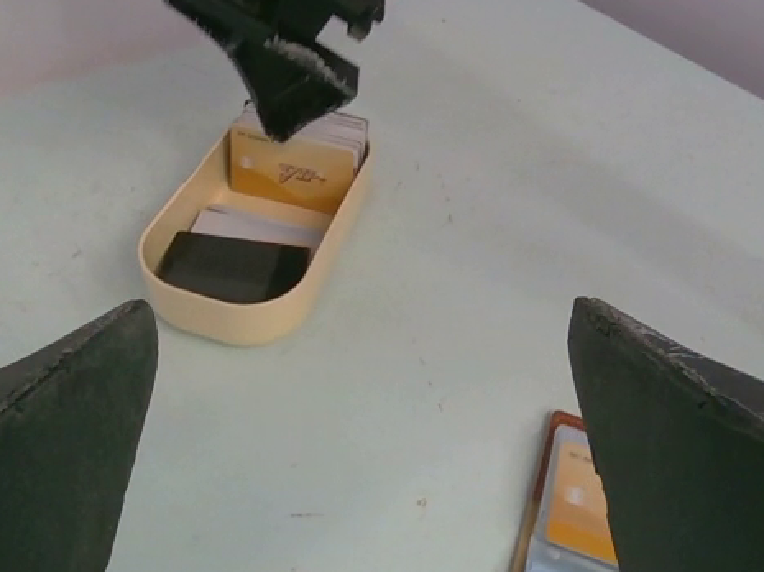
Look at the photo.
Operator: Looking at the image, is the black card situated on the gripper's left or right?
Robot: Left.
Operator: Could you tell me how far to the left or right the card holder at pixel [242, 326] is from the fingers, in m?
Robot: 0.069 m left.
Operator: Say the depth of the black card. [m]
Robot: Roughly 0.431 m.
